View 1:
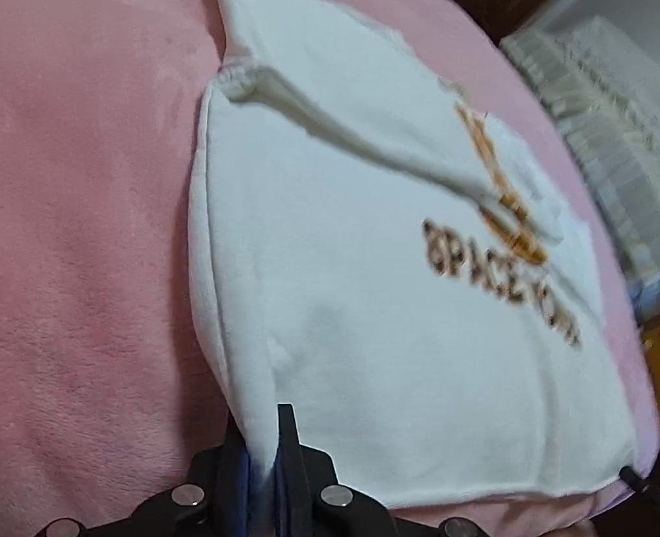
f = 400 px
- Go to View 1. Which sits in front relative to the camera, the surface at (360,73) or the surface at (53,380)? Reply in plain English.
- The surface at (53,380), by the look of it.
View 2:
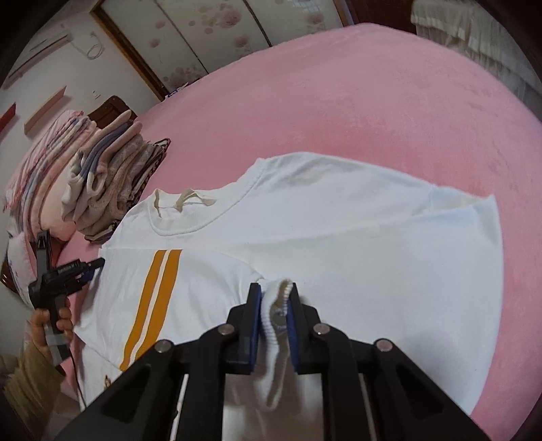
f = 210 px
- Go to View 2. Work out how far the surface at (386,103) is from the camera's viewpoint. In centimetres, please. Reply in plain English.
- I'd estimate 19.0 centimetres.
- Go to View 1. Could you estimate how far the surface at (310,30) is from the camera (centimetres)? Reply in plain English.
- About 27.0 centimetres.
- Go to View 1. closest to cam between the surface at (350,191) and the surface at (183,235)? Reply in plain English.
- That's the surface at (183,235).
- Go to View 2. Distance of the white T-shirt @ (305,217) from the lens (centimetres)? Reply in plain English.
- 15.6 centimetres, roughly.
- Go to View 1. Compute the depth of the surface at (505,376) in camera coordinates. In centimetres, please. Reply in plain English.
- 20.2 centimetres from the camera.
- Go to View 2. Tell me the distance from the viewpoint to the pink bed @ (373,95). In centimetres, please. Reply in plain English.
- It's 20.9 centimetres away.
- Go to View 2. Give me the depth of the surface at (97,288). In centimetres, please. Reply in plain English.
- Its depth is about 26.5 centimetres.
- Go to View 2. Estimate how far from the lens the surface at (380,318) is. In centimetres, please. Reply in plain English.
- I'd estimate 10.0 centimetres.
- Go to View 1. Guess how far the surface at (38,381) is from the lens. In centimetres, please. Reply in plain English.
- Maybe 8.9 centimetres.
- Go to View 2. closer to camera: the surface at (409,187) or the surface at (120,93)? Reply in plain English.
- The surface at (409,187) is in front.
